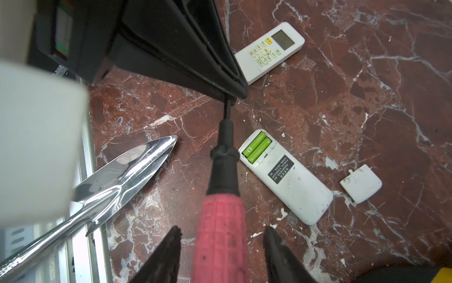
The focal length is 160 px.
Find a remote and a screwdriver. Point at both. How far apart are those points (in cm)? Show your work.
Remote: pixel (276, 45), depth ≈ 27.3 cm
Screwdriver: pixel (220, 256), depth ≈ 5.5 cm
Difference in the image plane ≈ 21.6 cm
Depth difference = 27.3 - 5.5 = 21.8 cm
Straight-line distance = sqrt(difference in the image plane^2 + depth difference^2) = sqrt(21.6^2 + 21.8^2) = 30.7 cm
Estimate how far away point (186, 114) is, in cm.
26.5
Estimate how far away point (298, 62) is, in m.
0.284
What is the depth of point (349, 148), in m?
0.243
